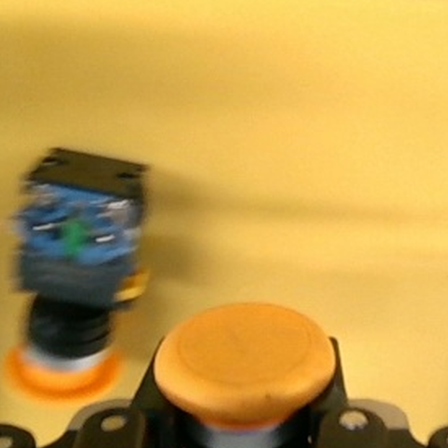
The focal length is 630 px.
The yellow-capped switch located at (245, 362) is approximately 1.5 inches in width.
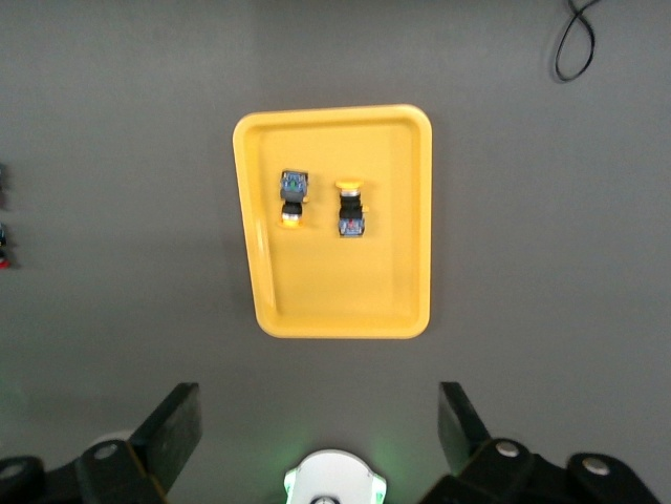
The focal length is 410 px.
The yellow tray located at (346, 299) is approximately 10.5 inches in width.
